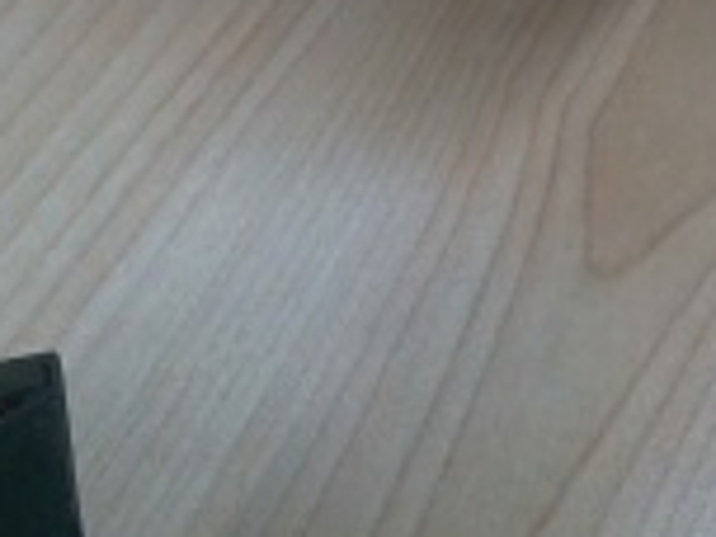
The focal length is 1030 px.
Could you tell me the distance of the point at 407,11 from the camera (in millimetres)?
153

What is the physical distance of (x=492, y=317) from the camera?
124mm

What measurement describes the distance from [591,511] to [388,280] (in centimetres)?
3.8

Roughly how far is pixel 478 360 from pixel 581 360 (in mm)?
12

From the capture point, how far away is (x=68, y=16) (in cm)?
15.6

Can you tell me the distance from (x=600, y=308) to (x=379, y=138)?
3.8 cm

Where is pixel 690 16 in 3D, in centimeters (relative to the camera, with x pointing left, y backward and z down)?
(-4.9, -15.0, -3.7)

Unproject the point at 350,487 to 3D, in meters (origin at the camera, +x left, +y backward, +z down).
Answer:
(0.001, -0.114, 0.025)

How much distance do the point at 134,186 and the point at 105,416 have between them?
33mm

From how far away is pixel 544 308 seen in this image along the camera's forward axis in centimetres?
12.5

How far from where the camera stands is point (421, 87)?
0.145 m

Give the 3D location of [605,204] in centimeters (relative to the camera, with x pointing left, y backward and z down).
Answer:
(-3.3, -13.3, -0.8)

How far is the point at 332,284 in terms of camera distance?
0.129m

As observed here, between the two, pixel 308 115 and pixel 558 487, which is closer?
pixel 558 487

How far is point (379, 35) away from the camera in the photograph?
15.1 centimetres

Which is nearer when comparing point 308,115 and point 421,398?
point 421,398

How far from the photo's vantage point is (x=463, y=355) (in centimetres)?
12.2

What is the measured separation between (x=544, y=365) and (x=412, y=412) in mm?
17

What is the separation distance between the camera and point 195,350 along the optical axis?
0.125 meters

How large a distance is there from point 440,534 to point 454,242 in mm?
39
